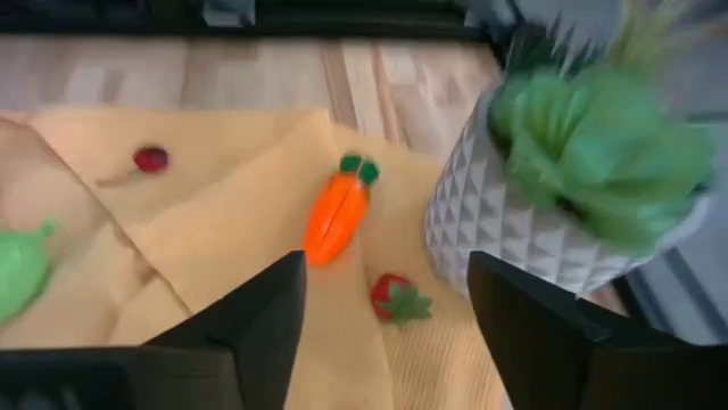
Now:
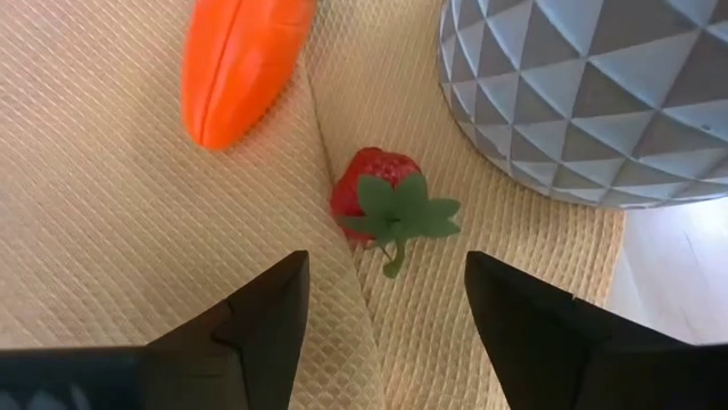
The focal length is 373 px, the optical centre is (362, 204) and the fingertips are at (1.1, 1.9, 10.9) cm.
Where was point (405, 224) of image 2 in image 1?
[407, 308]
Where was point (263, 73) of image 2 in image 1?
[343, 234]
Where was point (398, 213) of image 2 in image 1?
[404, 304]
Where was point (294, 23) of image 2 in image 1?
[359, 215]
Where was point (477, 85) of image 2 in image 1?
[441, 251]
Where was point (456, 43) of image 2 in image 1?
[432, 232]
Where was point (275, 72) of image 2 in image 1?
[347, 234]
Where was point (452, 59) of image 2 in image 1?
[430, 238]
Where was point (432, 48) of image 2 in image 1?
[419, 229]
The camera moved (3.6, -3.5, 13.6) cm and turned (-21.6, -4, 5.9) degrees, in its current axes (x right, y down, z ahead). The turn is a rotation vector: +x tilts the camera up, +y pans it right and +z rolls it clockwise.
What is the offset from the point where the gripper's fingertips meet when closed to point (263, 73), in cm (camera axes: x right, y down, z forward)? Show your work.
In image 1: (343, 234)
Lens distortion: small
With the camera's turn undone = (343, 234) rotated by (21.6, 4, -5.9) degrees = (365, 91)
Parallax in x = 365 - 263 = 102 px
Pixels from centre = 365 - 362 = 3 px
Depth = (focal length × move right - pixels from centre × move ahead) / parallax = (373 × 3.6 - 3 × 13.6) / 102 = (1342.8 - 40.8) / 102 = 1302 / 102 = 12.8 cm
Right of the camera = (x - centre x) × depth / focal length = (263 - 362) × 12.8 / 373 = -3.4 cm
Down from the camera = (y - centre y) × depth / focal length = (73 - 204) × 12.8 / 373 = -4.5 cm
Offset = (right, down, depth) - fingertips = (-3.4, -4.5, 12.8) - (1.1, 1.9, 10.9) = (-4.5, -6.4, 1.9) cm
Between the fingers? no
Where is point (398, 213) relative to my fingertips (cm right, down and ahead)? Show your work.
In image 1: (404, 304)
Lens distortion: small
With the camera's turn undone = (404, 304) rotated by (21.6, 4, -5.9) degrees = (432, 155)
Parallax in y = 155 - 213 = -58 px
Pixels from centre = 155 - 204 = -49 px
Depth = (focal length × move down - pixels from centre × move ahead) / parallax = (373 × (-3.5) - (-49) × 13.6) / (-58) = (-1305.5 - (-666.4)) / (-58) = -639.1 / (-58) = 11.0 cm
Right of the camera = (x - centre x) × depth / focal length = (398 - 362) × 11.0 / 373 = 1.1 cm
Down from the camera = (y - centre y) × depth / focal length = (213 - 204) × 11.0 / 373 = 0.3 cm
Offset = (right, down, depth) - fingertips = (1.1, 0.3, 11.0) - (1.1, 1.9, 10.9) = (0.0, -1.6, 0.1) cm
Between the fingers? maybe
